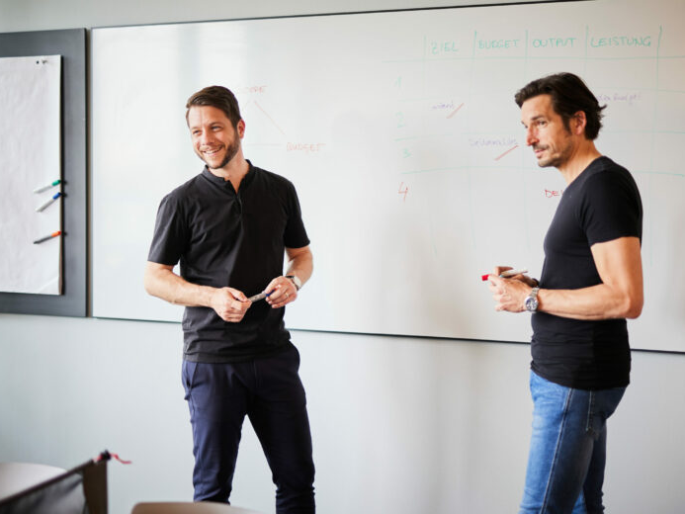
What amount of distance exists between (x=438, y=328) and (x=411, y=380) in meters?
0.23

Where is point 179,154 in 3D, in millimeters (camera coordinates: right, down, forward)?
(-684, -429, 2607)

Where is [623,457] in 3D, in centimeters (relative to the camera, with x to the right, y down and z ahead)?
(102, 73, 227)

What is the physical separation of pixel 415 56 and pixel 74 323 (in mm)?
1872

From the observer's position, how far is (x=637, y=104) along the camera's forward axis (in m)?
2.16

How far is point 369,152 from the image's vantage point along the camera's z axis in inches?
95.0

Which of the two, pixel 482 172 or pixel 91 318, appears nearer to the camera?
pixel 482 172

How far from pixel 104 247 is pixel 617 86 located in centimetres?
215

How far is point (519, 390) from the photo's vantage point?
2348 mm

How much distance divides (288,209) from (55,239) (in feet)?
4.08

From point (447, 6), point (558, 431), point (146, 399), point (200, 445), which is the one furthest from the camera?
point (146, 399)

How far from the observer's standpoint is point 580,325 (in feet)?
5.31

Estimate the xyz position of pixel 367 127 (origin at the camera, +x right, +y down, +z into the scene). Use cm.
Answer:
(10, -50, 241)

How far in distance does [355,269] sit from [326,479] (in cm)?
87

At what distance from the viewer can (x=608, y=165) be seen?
5.20ft

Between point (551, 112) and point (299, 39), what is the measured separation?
3.80ft

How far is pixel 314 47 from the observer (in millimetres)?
2437

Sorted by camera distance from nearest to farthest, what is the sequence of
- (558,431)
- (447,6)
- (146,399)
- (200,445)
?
1. (558,431)
2. (200,445)
3. (447,6)
4. (146,399)

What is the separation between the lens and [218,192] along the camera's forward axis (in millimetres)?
1984

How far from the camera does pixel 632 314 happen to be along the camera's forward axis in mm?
1539

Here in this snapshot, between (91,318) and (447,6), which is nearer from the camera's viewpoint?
(447,6)

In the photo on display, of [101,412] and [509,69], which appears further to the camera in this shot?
[101,412]

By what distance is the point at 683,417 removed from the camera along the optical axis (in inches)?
87.3
